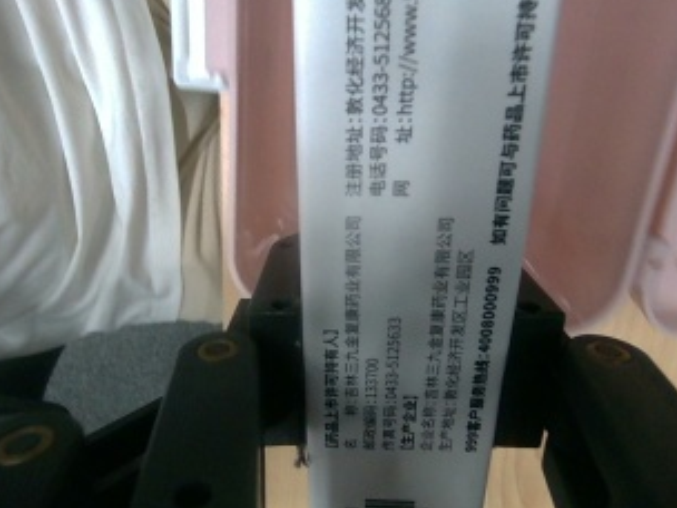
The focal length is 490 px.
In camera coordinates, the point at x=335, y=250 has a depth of 6.6 cm.
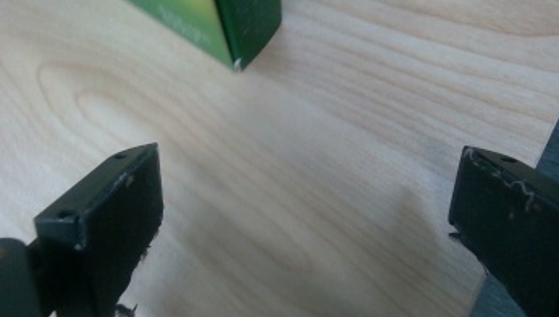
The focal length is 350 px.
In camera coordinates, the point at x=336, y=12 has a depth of 13.7 cm.
